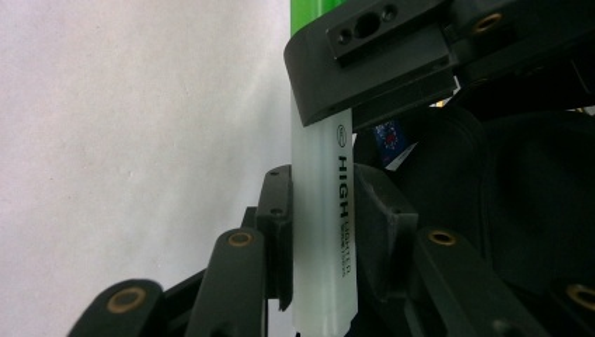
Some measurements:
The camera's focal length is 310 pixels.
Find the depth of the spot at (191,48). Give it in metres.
0.139

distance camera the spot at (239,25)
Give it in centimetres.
15.2

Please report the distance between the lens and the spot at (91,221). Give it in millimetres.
113

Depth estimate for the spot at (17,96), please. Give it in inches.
4.1

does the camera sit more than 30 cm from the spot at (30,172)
no

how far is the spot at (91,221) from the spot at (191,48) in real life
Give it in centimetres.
8.4

